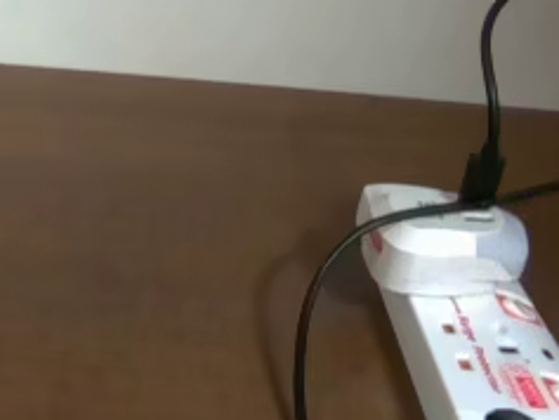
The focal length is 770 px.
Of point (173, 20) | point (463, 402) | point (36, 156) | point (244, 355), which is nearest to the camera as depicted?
point (463, 402)

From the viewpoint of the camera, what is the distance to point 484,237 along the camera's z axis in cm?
38.8

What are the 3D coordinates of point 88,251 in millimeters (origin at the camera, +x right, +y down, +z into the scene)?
(-103, 23, 405)

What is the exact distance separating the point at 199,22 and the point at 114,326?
1.033ft

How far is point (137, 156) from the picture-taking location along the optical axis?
0.500 m

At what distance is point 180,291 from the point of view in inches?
15.40

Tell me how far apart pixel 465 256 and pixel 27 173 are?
25.5cm

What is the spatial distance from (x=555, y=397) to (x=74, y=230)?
24.3 centimetres

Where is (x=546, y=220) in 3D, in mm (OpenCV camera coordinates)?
(161, 5, 524)

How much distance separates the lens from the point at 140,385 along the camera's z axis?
13.09 inches

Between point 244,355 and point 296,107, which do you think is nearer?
point 244,355

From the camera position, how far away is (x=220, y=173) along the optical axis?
500 mm

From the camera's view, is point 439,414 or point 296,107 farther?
point 296,107

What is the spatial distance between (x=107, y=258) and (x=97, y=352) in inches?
2.80

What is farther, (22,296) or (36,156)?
(36,156)

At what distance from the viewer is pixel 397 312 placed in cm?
39.0

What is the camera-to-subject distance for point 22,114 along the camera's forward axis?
1.722 feet

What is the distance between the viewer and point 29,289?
0.369 meters

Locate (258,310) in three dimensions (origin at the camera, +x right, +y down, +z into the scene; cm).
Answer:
(-1.2, 5.0, 39.1)

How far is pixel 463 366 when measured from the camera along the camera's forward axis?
347 millimetres

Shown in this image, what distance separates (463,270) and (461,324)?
0.092ft

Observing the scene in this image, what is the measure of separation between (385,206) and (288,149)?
0.400 ft

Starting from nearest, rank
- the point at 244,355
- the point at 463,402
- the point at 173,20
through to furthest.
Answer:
the point at 463,402, the point at 244,355, the point at 173,20
